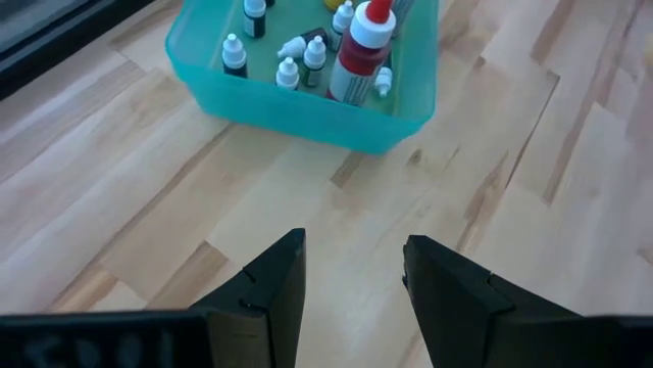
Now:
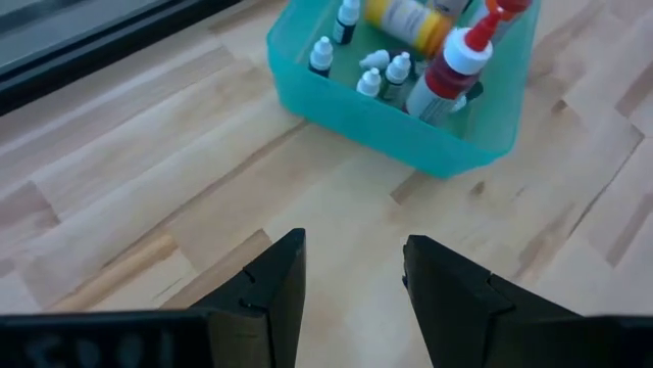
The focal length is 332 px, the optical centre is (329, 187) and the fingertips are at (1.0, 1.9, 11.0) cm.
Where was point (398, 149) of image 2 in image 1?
[329, 135]
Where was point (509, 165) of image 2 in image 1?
[440, 128]
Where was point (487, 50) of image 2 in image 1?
[390, 20]
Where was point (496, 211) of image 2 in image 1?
[435, 175]
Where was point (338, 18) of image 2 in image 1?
[245, 12]
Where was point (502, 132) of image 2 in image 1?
[424, 99]
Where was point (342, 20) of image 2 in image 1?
[249, 13]
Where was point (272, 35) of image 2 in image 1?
[172, 41]
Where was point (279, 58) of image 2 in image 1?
[186, 64]
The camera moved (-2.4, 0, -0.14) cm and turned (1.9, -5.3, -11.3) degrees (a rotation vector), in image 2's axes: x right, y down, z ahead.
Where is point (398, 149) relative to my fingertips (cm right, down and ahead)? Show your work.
Match in image 1: (329, 135)
Lens distortion: small
Corrected for the turn = (329, 135) rotated by (-1.9, 5.3, 11.3) degrees = (369, 150)
Shift in x = 369 - 398 = -29 px
Pixels from centre = 369 - 329 = 40 px
Depth = (focal length * move right - pixels from centre * move ahead) / shift = (332 * (-2.4) - 40 * (-0.14)) / (-29) = (-796.8 - (-5.6)) / (-29) = -791.2 / (-29) = 27.3 cm
Right of the camera = (x - centre x) * depth / focal length = (398 - 329) * 27.3 / 332 = 5.7 cm
Down from the camera = (y - centre y) * depth / focal length = (149 - 187) * 27.3 / 332 = -3.1 cm
From the fingertips = (right, down, depth) - fingertips = (5.7, -3.1, 27.3) - (1.0, 1.9, 11.0) = (4.7, -5.0, 16.3) cm
Between the fingers? no
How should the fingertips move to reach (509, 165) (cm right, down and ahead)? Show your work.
Match in image 1: (440, 128)
Lens distortion: small
Corrected for the turn = (440, 128) rotated by (-1.9, 5.3, 11.3) degrees = (483, 164)
Shift in x = 483 - 509 = -26 px
Pixels from centre = 483 - 329 = 154 px
Depth = (focal length * move right - pixels from centre * move ahead) / shift = (332 * (-2.4) - 154 * (-0.14)) / (-26) = (-796.8 - (-21.56)) / (-26) = -775.24 / (-26) = 29.8 cm
Right of the camera: about 16.4 cm
Down from the camera: about -2.0 cm
From the fingertips = (right, down, depth) - fingertips = (16.4, -2.0, 29.8) - (1.0, 1.9, 11.0) = (15.4, -3.9, 18.8) cm
Between the fingers? no
